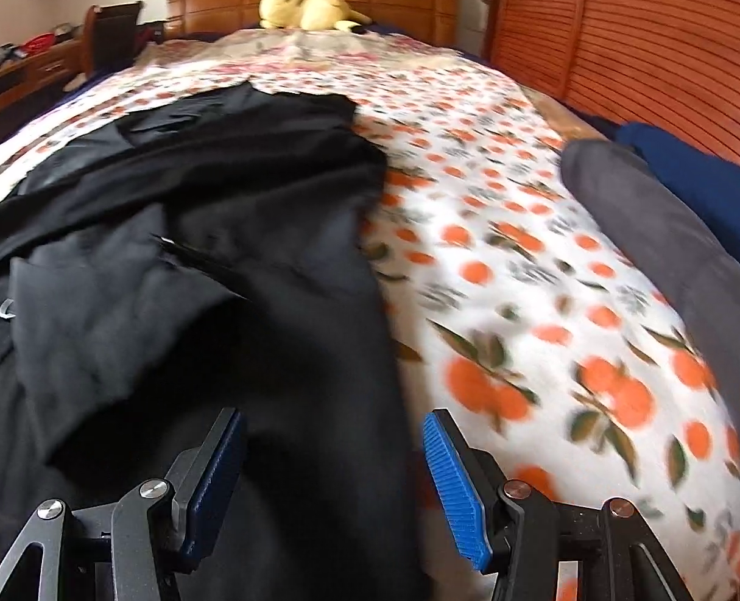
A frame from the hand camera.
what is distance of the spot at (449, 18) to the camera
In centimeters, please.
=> 145.5
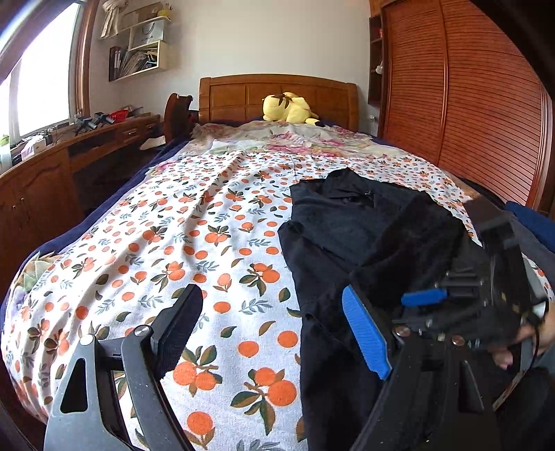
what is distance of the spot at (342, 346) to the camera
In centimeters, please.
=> 17.5
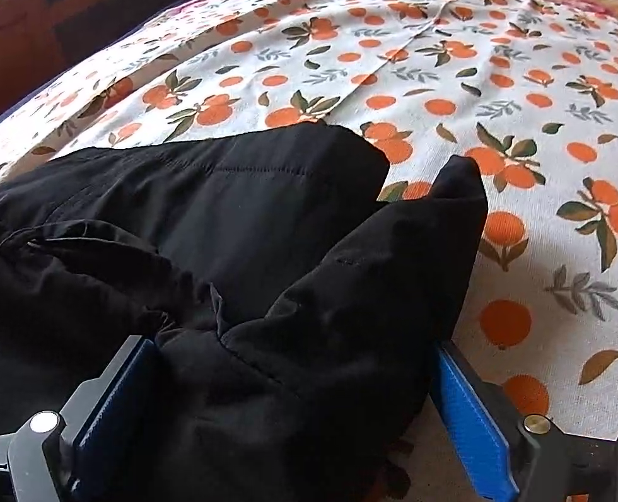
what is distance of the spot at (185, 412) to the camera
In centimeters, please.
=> 9.4
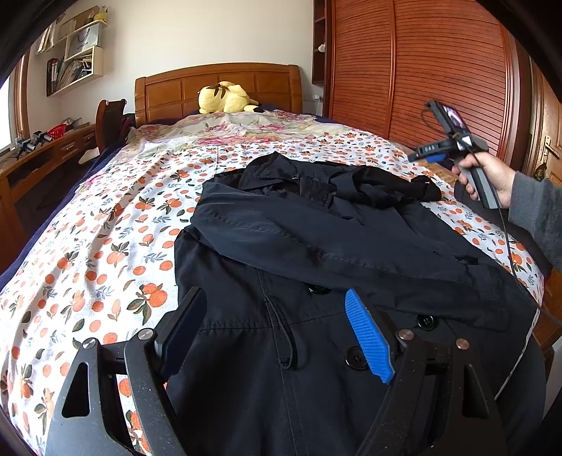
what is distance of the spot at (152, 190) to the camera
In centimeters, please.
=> 44.0
